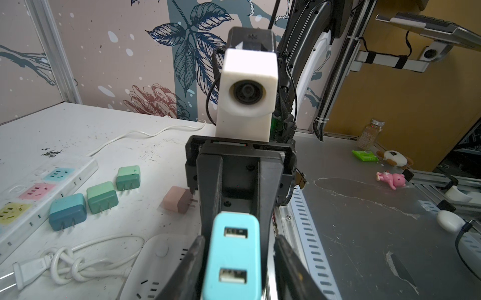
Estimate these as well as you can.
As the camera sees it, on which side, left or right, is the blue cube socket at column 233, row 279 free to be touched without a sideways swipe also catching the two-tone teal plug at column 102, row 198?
Right.
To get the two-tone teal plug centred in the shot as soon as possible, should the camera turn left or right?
Left.
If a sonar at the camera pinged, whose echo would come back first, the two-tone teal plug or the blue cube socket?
The blue cube socket.
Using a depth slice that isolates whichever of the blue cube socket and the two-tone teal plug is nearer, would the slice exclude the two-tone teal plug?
Yes.
